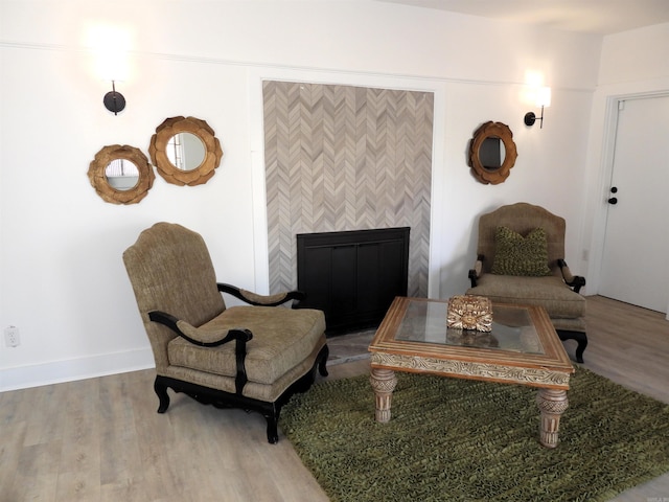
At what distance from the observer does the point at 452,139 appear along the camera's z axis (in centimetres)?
405

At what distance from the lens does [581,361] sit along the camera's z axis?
3.32 m

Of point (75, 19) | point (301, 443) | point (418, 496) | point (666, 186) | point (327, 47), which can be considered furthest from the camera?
point (666, 186)

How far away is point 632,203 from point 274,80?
3.60 meters

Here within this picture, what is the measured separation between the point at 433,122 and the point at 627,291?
2.64 meters

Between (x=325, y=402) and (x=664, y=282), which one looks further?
(x=664, y=282)

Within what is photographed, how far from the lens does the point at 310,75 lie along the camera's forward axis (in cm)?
346

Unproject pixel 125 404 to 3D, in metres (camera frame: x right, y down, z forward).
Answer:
(-1.23, 0.90, 2.80)

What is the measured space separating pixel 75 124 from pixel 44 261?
2.87 feet

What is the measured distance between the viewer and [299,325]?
274 centimetres

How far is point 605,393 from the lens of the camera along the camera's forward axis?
2836mm

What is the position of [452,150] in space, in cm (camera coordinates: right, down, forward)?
(101, -87, 407)

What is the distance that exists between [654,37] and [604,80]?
51cm

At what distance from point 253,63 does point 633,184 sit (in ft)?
12.2

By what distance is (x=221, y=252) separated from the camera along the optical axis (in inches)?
134

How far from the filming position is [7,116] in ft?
9.09

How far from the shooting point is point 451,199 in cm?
414

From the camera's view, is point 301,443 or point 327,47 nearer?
point 301,443

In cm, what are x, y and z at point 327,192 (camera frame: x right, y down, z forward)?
(-5, -45, 366)

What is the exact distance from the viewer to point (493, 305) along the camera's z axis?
10.0 ft

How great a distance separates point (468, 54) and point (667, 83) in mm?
1749

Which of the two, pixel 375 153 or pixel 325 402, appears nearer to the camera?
pixel 325 402

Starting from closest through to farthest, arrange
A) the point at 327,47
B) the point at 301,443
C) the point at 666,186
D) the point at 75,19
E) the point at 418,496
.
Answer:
the point at 418,496, the point at 301,443, the point at 75,19, the point at 327,47, the point at 666,186
